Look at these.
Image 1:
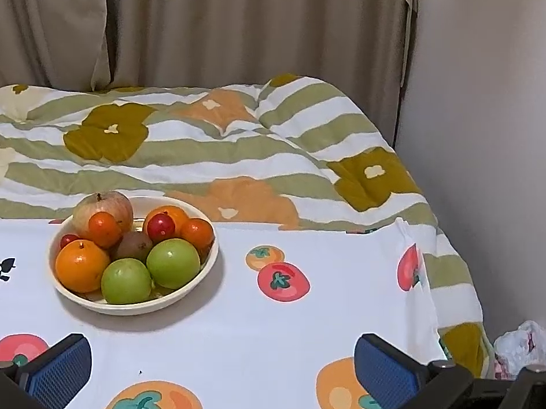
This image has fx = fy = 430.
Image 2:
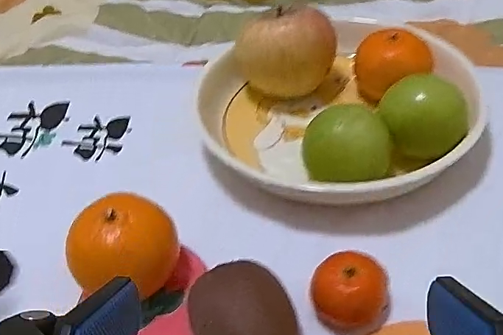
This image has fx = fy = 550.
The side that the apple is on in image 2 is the right.
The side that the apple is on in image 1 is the left.
